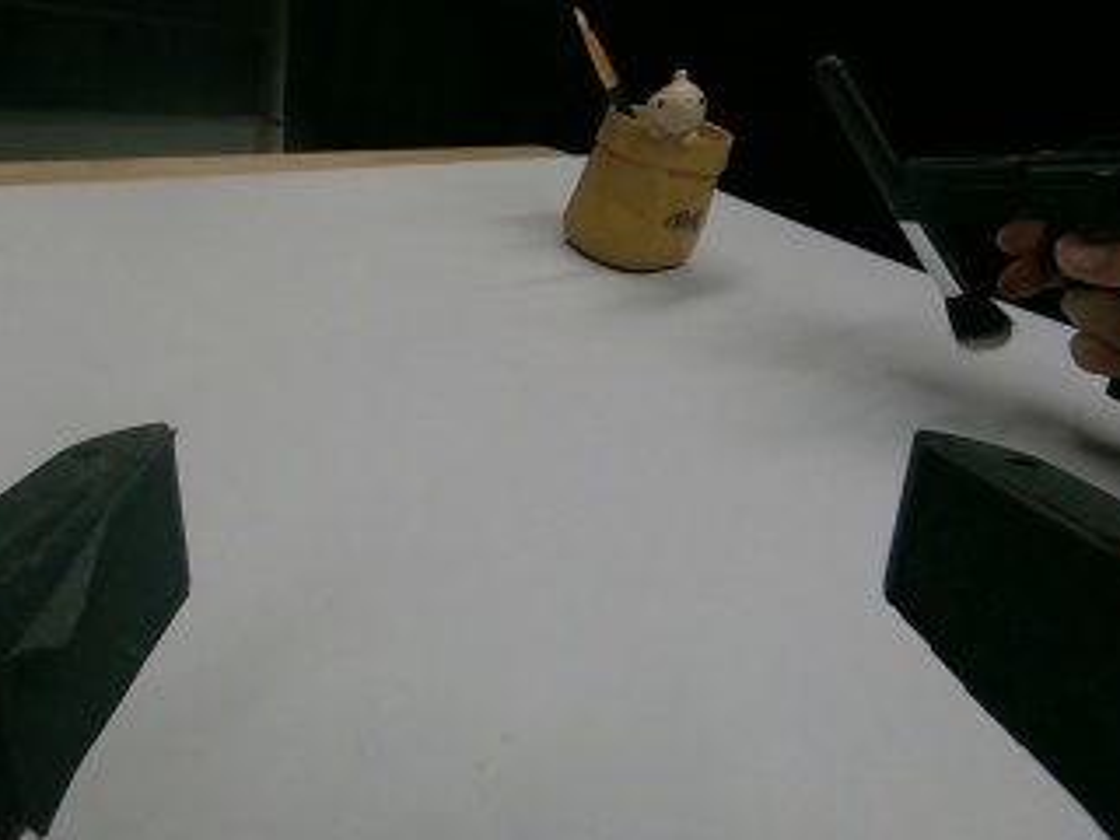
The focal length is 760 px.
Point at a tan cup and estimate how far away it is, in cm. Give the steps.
Location: (645, 183)
Endpoints: (616, 267), (665, 136)
Span in pixels = √((665 - 616)² + (267 - 136)²) = 140 px
Real span ≈ 7.3 cm
Distance from the camera = focal length · real span / span in pixels = 760 · 7.3 / 140 = 39.6 cm
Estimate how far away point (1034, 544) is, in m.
0.073
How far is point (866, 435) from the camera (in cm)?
33.0
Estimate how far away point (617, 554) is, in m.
0.229
